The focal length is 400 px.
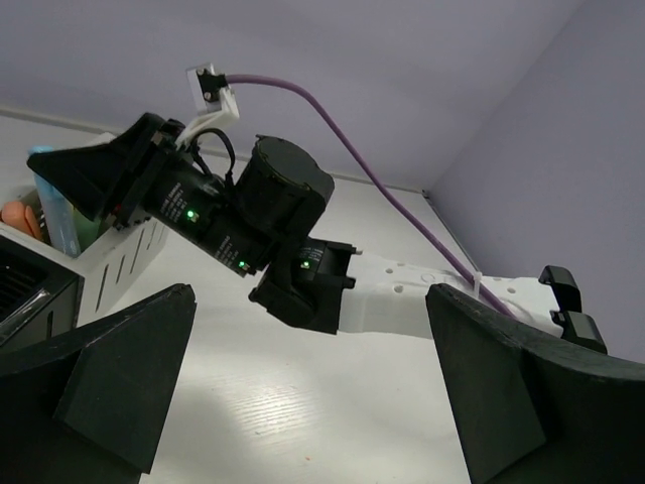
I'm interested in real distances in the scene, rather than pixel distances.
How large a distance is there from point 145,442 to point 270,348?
419 millimetres

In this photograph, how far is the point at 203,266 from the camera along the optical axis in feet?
1.843

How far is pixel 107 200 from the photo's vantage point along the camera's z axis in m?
0.314

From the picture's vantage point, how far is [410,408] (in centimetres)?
56.2

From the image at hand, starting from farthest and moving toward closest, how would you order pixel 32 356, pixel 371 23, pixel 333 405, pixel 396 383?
pixel 371 23 → pixel 396 383 → pixel 333 405 → pixel 32 356

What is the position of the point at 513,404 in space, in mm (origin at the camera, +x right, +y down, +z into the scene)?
(40, 34, 84)

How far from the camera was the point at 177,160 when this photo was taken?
32.1cm

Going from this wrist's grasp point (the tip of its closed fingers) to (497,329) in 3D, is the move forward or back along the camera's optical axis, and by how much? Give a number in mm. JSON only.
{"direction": "back", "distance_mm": 54}

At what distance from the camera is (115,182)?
0.310 metres

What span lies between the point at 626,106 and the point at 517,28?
0.267m

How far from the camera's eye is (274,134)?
822 millimetres

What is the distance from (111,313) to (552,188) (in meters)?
0.873

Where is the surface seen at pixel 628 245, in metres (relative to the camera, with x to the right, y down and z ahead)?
(0.572, -0.004, 0.736)

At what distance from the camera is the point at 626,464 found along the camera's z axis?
57mm

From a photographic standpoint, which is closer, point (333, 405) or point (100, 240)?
point (100, 240)

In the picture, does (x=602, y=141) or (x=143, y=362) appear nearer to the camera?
(x=143, y=362)

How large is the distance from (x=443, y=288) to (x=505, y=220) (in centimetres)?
90.5

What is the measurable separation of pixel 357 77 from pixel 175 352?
2.493 feet

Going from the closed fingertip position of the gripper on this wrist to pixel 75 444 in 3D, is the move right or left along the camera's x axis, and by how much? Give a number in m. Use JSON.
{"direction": "left", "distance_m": 0.046}

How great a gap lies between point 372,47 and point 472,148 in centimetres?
43.4

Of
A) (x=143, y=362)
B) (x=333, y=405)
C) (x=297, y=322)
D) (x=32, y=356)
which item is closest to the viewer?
(x=32, y=356)

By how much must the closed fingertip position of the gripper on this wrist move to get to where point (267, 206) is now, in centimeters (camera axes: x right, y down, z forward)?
(-3.7, -4.7, 14.4)

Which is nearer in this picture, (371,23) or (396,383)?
(396,383)

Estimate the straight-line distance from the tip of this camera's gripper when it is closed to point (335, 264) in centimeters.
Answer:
20.0

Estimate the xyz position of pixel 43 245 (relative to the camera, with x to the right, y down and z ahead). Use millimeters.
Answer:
(-238, -2, 329)

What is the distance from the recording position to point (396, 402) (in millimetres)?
556

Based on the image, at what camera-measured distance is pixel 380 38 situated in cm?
73.6
